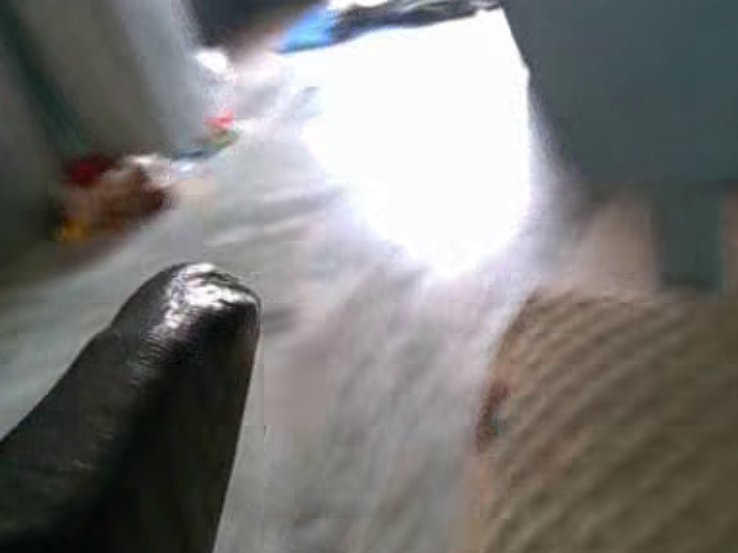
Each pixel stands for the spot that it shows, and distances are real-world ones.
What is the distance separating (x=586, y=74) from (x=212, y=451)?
1.330ft

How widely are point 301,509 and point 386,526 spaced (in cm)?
11.5

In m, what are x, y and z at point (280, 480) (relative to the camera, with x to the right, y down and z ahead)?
(-0.109, 0.257, 1.009)

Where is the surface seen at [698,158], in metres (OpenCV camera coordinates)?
(0.197, -0.070, 0.451)

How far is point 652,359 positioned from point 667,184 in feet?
0.403

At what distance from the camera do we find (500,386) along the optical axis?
1.457 ft

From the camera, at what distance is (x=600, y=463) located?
357mm

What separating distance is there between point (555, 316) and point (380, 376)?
0.655 metres

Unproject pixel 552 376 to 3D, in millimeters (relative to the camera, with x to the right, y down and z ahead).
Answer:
(100, 55, 420)

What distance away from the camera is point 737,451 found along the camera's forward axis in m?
0.339

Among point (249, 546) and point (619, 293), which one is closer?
point (619, 293)

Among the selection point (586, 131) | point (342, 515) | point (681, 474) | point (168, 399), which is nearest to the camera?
point (168, 399)

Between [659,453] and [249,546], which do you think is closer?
[659,453]

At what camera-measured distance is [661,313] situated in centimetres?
44.1

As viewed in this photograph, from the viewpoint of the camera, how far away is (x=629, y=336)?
425 mm

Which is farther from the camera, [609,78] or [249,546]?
[249,546]

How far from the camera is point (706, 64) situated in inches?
16.81

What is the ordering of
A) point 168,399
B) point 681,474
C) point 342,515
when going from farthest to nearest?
point 342,515 → point 681,474 → point 168,399

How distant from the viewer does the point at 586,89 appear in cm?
44.7

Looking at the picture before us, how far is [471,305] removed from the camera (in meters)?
1.175

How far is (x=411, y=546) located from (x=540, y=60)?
0.610 m

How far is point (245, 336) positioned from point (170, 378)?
24mm

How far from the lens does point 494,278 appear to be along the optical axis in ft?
3.976
